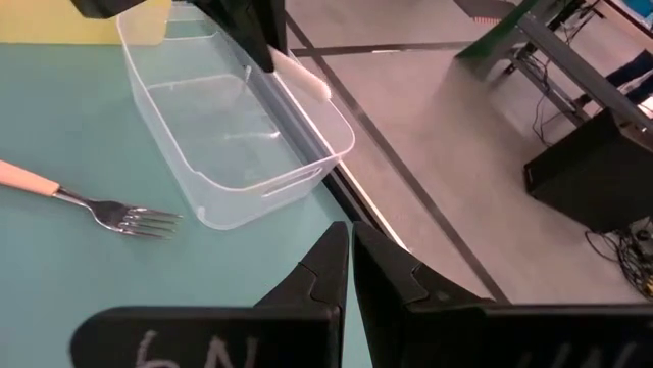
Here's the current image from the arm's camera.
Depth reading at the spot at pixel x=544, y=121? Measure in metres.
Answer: about 2.57 meters
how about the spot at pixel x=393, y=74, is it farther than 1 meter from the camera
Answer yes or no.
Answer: yes
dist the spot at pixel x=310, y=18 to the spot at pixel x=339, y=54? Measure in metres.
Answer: about 0.36 meters
